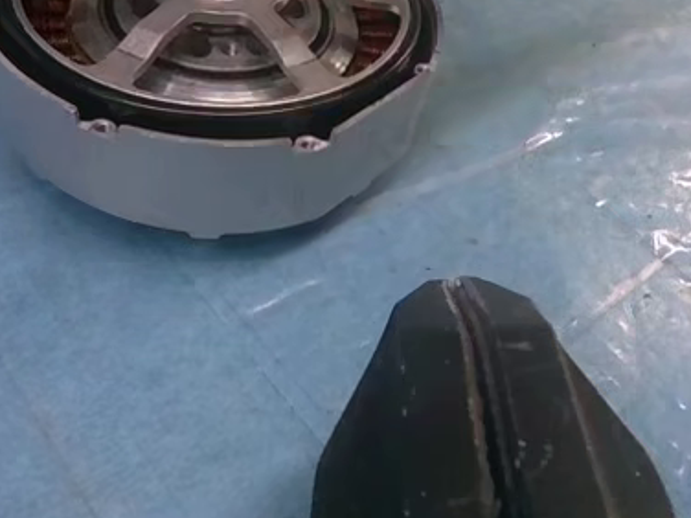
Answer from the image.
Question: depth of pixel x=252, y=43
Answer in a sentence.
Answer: The depth is 135 mm.

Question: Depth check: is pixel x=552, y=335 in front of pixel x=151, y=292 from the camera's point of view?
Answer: Yes.

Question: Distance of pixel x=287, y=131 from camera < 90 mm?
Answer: No.

